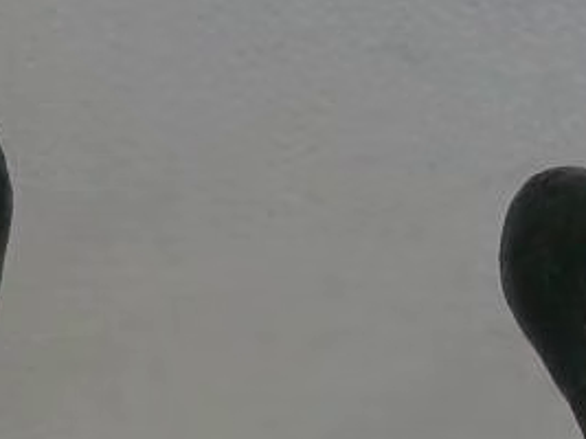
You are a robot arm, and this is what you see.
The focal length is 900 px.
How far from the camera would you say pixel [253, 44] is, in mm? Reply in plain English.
In camera coordinates, pixel [253, 44] has a depth of 291 mm.
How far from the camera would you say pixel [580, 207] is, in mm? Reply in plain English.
In camera coordinates, pixel [580, 207] has a depth of 94 mm.
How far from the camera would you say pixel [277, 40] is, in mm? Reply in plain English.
In camera coordinates, pixel [277, 40] has a depth of 293 mm.
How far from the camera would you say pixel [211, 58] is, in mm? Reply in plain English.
In camera coordinates, pixel [211, 58] has a depth of 291 mm.
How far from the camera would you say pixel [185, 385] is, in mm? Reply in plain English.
In camera coordinates, pixel [185, 385] has a depth of 398 mm.
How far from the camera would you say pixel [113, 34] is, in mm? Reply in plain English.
In camera coordinates, pixel [113, 34] has a depth of 275 mm.
